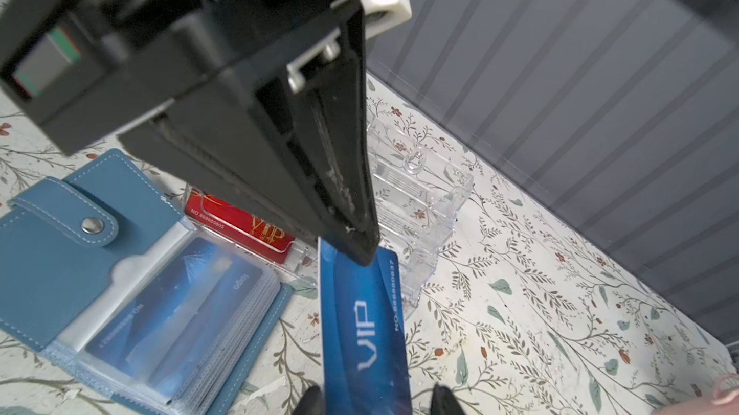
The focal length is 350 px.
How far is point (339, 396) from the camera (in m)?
0.098
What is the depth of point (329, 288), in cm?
11.3
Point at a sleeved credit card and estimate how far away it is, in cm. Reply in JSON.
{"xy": [174, 303], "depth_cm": 20.9}
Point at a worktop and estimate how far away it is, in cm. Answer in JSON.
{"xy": [519, 335], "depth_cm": 35.2}
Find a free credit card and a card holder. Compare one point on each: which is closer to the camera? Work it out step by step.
Free credit card: pixel (364, 345), depth ≈ 10.7 cm
Card holder: pixel (41, 271), depth ≈ 18.1 cm
Depths: 10.7 < 18.1
Answer: free credit card
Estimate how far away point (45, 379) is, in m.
0.183
